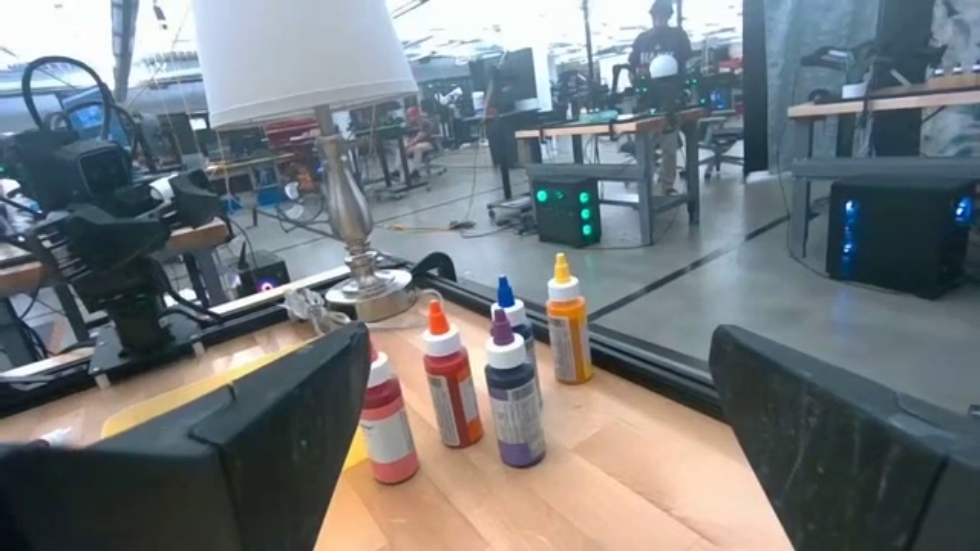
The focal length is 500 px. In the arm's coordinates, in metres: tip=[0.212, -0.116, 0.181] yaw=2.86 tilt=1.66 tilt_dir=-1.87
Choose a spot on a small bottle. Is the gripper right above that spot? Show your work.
Small bottle: at (515, 404)
Going straight down, the gripper lands: below the image
Error right in the image ≈ -0.013 m
Error up in the image ≈ 0.209 m
Image right, in the arm's axes = (cos(yaw), sin(yaw)) = (cos(2.86), sin(2.86)) = (-0.961, 0.278)
Image up, in the arm's axes = (-sin(yaw), cos(yaw)) = (-0.278, -0.961)
Move = error right × image right + error up × image up = -0.013 × (-0.961, 0.278) + 0.209 × (-0.278, -0.961) = (-0.046, -0.204) m
Goal = tip + move = (0.212, -0.116) + (-0.046, -0.204) = (0.166, -0.320) m
Distance to move = √((-0.046)² + (-0.204)²) = 0.209 m
Lined up (within 0.02 m)? 0.209 ≥ 0.02, so no
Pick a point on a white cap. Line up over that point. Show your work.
White cap: at (444, 345)
Going straight down, the gripper lands: below the image
Error right in the image ≈ -0.058 m
Error up in the image ≈ 0.241 m
Image right, in the arm's axes = (cos(yaw), sin(yaw)) = (cos(2.86), sin(2.86)) = (-0.961, 0.278)
Image up, in the arm's axes = (-sin(yaw), cos(yaw)) = (-0.278, -0.961)
Move = error right × image right + error up × image up = -0.058 × (-0.961, 0.278) + 0.241 × (-0.278, -0.961) = (-0.011, -0.248) m
Goal = tip + move = (0.212, -0.116) + (-0.011, -0.248) = (0.201, -0.364) m
Distance to move = √((-0.011)² + (-0.248)²) = 0.248 m
Already lined up (within 0.02 m)? 0.248 ≥ 0.02, so no
